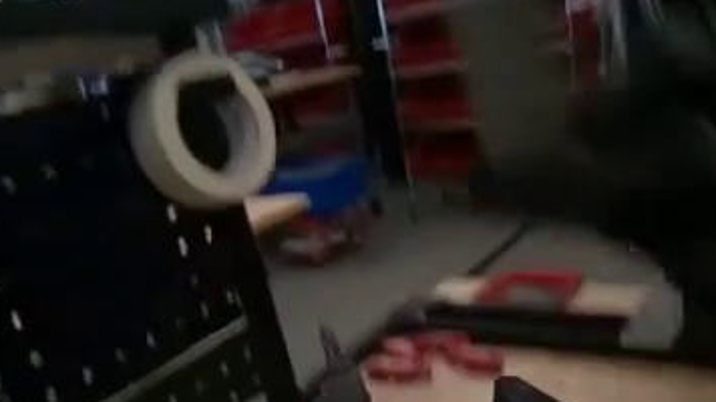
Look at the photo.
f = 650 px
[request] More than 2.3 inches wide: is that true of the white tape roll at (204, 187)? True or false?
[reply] True.
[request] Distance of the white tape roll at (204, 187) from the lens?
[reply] I'd say 517 millimeters.
